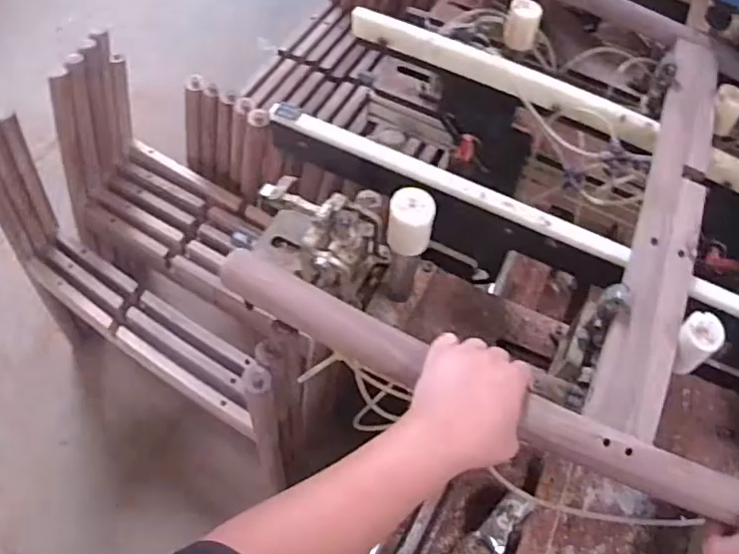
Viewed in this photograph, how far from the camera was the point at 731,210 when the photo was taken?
0.79 metres

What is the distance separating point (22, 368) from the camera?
135.6 centimetres

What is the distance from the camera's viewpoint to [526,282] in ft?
2.92

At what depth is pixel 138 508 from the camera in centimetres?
134.5

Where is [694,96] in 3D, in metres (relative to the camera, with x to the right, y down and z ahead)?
(0.413, -0.220, 0.678)

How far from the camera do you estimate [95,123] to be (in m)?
1.10

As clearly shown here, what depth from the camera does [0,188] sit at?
36.79 inches

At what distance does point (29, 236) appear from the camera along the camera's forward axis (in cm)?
104.4

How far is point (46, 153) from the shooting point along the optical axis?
6.140 feet

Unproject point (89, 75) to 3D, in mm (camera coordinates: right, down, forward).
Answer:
(-530, -358, 1017)

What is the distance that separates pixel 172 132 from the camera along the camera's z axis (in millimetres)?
2137

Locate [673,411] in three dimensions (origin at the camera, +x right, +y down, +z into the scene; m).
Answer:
(0.355, 0.170, 0.655)

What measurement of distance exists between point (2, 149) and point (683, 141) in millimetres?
1035
